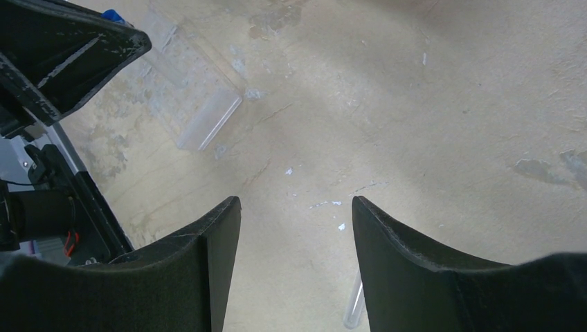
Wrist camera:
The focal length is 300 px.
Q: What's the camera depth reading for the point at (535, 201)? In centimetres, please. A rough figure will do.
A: Around 21 cm.
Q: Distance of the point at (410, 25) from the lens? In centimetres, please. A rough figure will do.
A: Around 24 cm.
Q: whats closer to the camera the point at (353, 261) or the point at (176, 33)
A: The point at (353, 261).
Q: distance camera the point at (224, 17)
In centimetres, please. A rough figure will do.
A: Around 32 cm.
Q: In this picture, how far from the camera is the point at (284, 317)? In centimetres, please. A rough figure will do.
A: Around 29 cm.
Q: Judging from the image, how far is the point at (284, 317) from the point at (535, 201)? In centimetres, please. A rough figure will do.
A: Around 24 cm.
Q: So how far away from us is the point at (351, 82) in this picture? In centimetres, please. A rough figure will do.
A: Around 26 cm.
